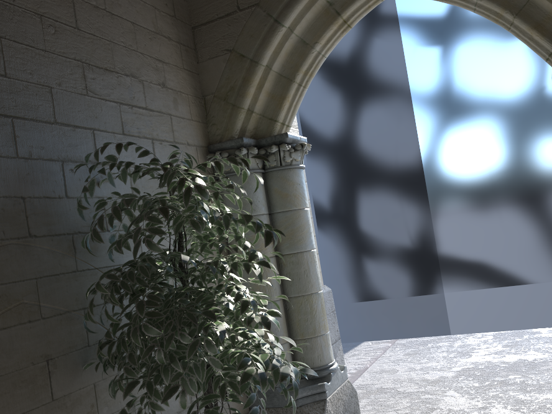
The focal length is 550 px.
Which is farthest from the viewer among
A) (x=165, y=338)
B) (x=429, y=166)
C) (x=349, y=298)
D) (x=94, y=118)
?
(x=349, y=298)

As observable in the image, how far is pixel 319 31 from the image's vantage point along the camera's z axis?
2887mm

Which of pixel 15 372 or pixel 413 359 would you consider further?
pixel 413 359

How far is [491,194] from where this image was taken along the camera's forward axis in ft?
13.5

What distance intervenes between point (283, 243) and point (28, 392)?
4.98ft

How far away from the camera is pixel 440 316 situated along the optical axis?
27.5 feet

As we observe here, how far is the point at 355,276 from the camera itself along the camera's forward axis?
4.58 m

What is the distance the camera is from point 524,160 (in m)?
4.02

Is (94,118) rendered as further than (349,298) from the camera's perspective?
No

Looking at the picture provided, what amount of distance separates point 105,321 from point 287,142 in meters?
1.37

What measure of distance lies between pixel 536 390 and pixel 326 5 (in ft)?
8.58

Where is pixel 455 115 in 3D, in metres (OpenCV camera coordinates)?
(1.38, -0.70, 4.23)

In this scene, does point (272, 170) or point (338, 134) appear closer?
point (272, 170)

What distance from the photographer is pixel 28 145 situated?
1.91m

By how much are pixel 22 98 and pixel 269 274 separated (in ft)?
4.79

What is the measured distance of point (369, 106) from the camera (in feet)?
14.8

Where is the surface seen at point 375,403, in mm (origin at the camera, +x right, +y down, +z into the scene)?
(665, 1315, 3624)

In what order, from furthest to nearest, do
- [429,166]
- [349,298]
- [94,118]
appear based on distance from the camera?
[349,298] > [429,166] > [94,118]

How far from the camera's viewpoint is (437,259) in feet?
14.1

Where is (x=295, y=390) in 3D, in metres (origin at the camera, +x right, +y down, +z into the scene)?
(0.07, 0.63, 1.86)

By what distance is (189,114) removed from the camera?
2862 millimetres

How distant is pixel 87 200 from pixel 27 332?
1.63ft

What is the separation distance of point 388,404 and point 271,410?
42.8 inches
